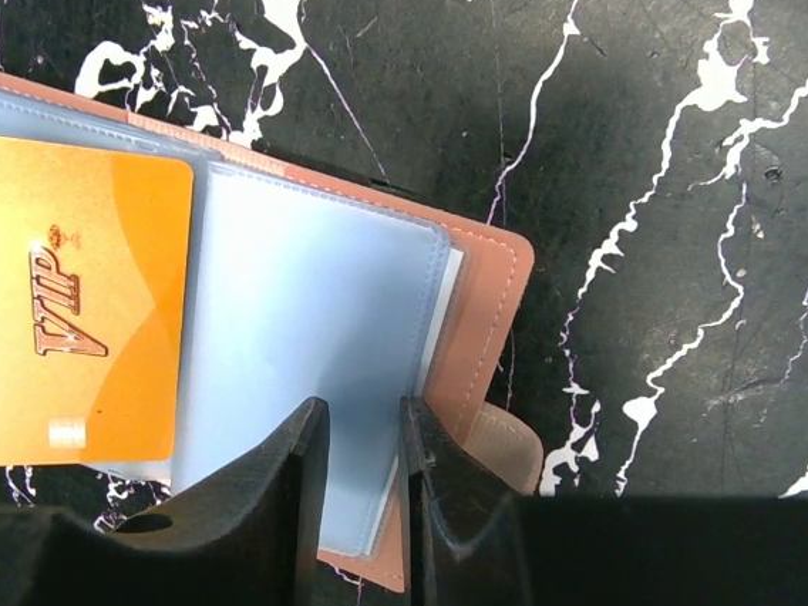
### After going 0.04m forward, am I still short of the orange credit card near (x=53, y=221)? (Y/N)
N

### Which way should the end effector shift to line up with the orange credit card, left or right?
Left, I think.

